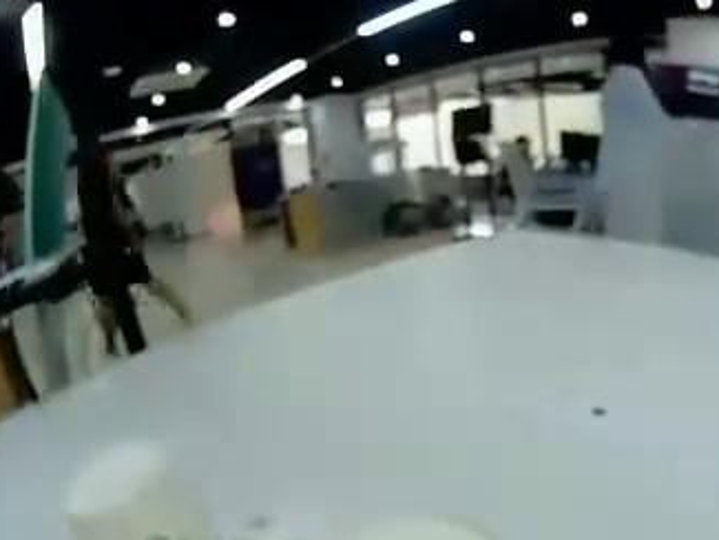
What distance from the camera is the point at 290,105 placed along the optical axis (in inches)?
205.42

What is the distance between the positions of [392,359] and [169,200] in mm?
5520

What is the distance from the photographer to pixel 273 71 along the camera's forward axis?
16.857ft

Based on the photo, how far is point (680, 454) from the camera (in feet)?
0.700

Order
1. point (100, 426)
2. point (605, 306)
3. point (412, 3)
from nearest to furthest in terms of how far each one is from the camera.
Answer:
point (100, 426)
point (605, 306)
point (412, 3)

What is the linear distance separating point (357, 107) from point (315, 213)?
133.7cm

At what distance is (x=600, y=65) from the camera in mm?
4336

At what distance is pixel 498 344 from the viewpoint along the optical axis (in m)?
0.414

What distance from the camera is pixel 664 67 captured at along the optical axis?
2.117 m

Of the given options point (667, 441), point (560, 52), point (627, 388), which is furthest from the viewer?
point (560, 52)

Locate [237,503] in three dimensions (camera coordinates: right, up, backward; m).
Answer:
(-0.076, -0.133, -0.247)

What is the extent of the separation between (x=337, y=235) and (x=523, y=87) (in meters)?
2.630

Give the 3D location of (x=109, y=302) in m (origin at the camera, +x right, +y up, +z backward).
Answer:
(-0.386, -0.029, -0.653)

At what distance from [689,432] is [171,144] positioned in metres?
5.884

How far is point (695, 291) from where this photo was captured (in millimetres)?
493

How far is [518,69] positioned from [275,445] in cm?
536.2

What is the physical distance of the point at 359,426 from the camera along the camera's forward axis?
0.314 metres

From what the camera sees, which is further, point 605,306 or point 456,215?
point 456,215

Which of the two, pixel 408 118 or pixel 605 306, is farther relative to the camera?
pixel 408 118

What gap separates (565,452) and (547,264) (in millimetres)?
501

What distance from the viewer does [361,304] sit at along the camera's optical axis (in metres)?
0.602

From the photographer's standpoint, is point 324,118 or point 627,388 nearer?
point 627,388

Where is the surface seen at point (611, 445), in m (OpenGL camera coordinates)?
(0.151, -0.101, -0.238)
